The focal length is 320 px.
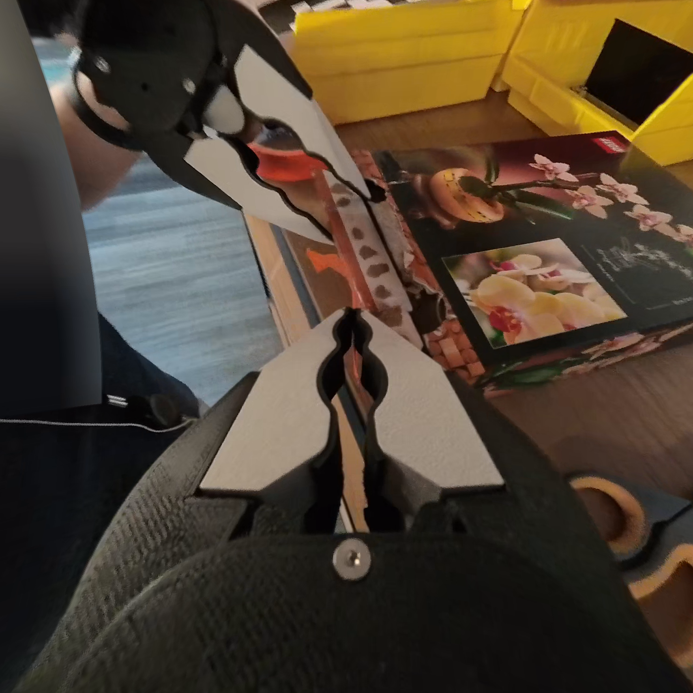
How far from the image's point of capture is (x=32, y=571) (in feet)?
0.585

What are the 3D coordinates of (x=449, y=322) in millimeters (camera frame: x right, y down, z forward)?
(53, -12, 162)

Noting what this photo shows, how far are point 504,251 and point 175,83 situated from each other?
0.206m

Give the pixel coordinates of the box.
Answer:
(553, 254)

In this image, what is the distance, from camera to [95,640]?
0.148 feet

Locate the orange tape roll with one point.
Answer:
[282, 164]

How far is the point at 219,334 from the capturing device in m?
1.595

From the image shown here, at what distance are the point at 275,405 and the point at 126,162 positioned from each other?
305 mm

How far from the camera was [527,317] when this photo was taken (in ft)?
0.545

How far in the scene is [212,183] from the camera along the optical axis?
0.195 m

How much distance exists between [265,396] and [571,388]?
0.707 feet

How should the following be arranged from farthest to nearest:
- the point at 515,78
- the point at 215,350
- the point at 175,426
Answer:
the point at 215,350
the point at 515,78
the point at 175,426

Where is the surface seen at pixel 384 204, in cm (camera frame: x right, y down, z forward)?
(2.5, -9.3, 20.6)

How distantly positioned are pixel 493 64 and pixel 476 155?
0.847 feet

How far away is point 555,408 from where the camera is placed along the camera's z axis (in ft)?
0.671

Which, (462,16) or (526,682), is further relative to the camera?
(462,16)

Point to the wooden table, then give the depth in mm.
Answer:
[594,431], 198 mm

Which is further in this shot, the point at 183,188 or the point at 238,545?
the point at 183,188

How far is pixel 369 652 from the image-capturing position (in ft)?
0.138

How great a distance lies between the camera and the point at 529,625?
0.043 m
